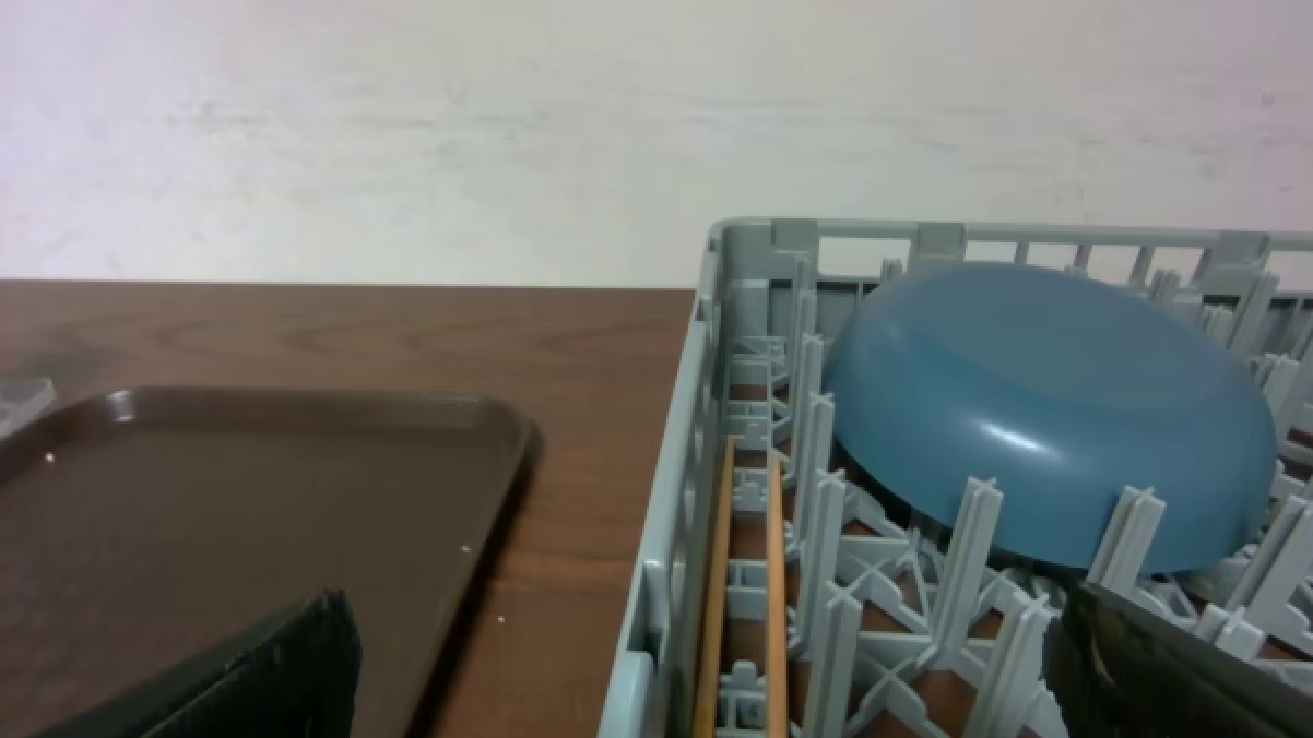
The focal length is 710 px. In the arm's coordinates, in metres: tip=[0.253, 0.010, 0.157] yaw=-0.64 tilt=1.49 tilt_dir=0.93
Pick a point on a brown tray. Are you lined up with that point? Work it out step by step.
Brown tray: pixel (202, 503)
Going straight down, the gripper lands: below the image
Error right in the image ~ -0.264 m
Error up in the image ~ 0.227 m
Image right, in the arm's axes = (cos(yaw), sin(yaw)) = (cos(-0.64), sin(-0.64)) = (0.802, -0.597)
Image up, in the arm's axes = (-sin(yaw), cos(yaw)) = (0.597, 0.802)
Move = error right * image right + error up * image up = -0.264 * (0.802, -0.597) + 0.227 * (0.597, 0.802) = (-0.076, 0.340) m
New position = tip + move = (0.253, 0.010) + (-0.076, 0.340) = (0.177, 0.350) m
Length of the move = sqrt((-0.076)**2 + 0.340**2) = 0.348 m
Lined up (within 0.02 m)? 0.348 >= 0.02, so no
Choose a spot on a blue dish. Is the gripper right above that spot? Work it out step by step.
Blue dish: pixel (1016, 378)
Going straight down, the gripper lands: below the image
Error right in the image ~ 0.127 m
Error up in the image ~ 0.182 m
Image right, in the arm's axes = (cos(yaw), sin(yaw)) = (cos(-0.64), sin(-0.64)) = (0.802, -0.597)
Image up, in the arm's axes = (-sin(yaw), cos(yaw)) = (0.597, 0.802)
Move = error right * image right + error up * image up = 0.127 * (0.802, -0.597) + 0.182 * (0.597, 0.802) = (0.211, 0.070) m
New position = tip + move = (0.253, 0.010) + (0.211, 0.070) = (0.464, 0.080) m
Length of the move = sqrt(0.211**2 + 0.070**2) = 0.222 m
Lined up (within 0.02 m)? 0.222 >= 0.02, so no
